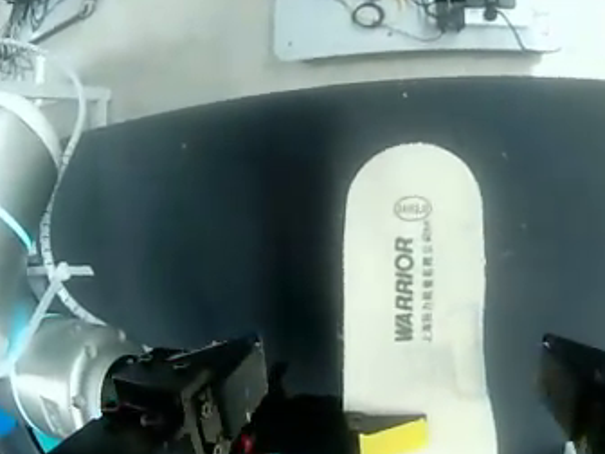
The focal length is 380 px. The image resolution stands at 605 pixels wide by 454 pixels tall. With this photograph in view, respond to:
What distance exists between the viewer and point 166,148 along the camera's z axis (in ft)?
1.257

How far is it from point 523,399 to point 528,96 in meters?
0.301

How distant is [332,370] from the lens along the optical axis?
14.84 inches

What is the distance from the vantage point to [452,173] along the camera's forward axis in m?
0.164

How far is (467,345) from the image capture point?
0.168 m

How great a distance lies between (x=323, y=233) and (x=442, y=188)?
0.613ft

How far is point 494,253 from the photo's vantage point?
300 mm

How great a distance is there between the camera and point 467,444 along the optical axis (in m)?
0.171

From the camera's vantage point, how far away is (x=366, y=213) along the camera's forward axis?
0.576 feet

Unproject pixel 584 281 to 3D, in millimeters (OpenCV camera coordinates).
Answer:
(251, 55, 276)

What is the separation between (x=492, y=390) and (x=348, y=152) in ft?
0.900

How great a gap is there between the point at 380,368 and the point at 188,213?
0.276 metres

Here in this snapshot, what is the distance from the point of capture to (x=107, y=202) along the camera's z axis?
42.9 cm

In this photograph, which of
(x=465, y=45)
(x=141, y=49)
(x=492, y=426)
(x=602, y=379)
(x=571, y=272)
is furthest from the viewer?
(x=141, y=49)

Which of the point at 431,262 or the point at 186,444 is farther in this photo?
the point at 431,262

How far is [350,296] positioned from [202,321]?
0.284 m

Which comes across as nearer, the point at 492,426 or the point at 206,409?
the point at 206,409

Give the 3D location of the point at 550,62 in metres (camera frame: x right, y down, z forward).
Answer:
(0.643, -0.446, 0.793)

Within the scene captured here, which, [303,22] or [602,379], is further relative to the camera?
[303,22]

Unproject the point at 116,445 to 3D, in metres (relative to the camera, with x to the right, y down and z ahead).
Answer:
(-0.038, 0.041, 0.057)

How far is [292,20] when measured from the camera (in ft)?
3.121

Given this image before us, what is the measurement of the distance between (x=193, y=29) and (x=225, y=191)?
95.8 cm

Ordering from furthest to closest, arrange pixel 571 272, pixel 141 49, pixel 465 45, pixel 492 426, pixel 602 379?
pixel 141 49 → pixel 465 45 → pixel 571 272 → pixel 492 426 → pixel 602 379
